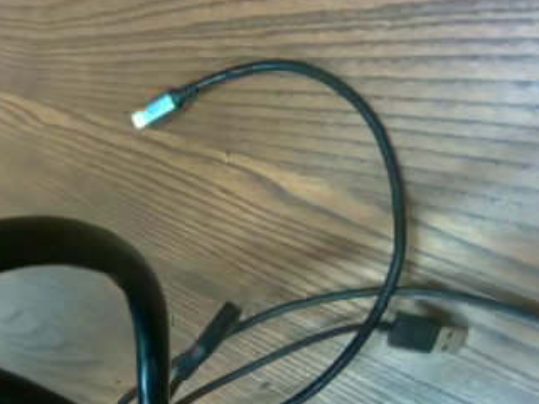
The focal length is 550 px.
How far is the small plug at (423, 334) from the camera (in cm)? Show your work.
True size ≈ 3.1 cm
Endpoints: (390, 328), (464, 342)
Size in the image = √((464 - 390)² + (342 - 328)²) = 75 px
Distance from the camera = focal length × true size / size in the image = 550 × 3.1 / 75 = 22.7 cm
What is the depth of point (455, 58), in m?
0.218
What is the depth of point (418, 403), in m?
0.250
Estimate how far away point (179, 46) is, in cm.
30.1
